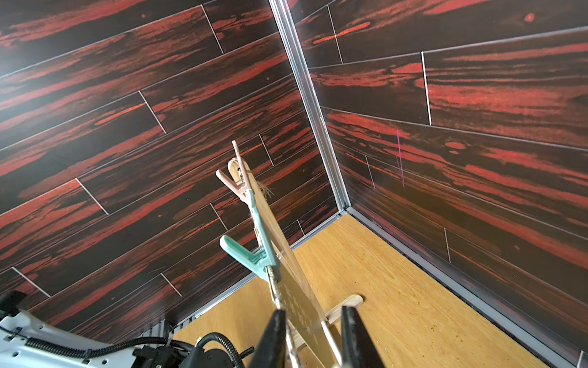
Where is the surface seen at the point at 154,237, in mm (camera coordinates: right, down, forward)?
(-421, 151, 771)

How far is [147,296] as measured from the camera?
32.26 inches

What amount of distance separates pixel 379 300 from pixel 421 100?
1.479 feet

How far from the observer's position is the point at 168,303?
33.59 inches

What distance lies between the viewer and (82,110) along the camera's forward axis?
620 mm

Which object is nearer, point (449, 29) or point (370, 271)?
point (449, 29)

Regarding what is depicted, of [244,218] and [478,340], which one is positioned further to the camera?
[244,218]

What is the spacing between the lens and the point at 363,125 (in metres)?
0.605

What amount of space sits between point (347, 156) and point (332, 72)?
0.849 ft

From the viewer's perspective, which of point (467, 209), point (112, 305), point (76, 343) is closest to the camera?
point (76, 343)

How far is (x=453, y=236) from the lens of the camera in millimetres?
500

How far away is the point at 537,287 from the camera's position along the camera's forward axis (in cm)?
37.6

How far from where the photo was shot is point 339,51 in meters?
0.555

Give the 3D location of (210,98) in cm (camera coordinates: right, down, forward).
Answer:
(-23.8, -22.9, 71.6)

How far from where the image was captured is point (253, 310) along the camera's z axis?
73.3 cm

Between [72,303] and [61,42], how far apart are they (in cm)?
64.4

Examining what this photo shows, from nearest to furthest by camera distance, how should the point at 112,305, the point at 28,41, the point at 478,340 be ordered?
the point at 478,340 → the point at 28,41 → the point at 112,305

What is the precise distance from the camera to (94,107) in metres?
0.627

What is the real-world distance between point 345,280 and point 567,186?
0.522 metres

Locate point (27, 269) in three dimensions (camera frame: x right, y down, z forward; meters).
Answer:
(-0.684, 0.205, 0.675)

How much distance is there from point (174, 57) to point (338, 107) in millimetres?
450

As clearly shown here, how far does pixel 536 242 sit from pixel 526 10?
0.292 meters

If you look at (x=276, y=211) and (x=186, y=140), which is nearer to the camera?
(x=186, y=140)
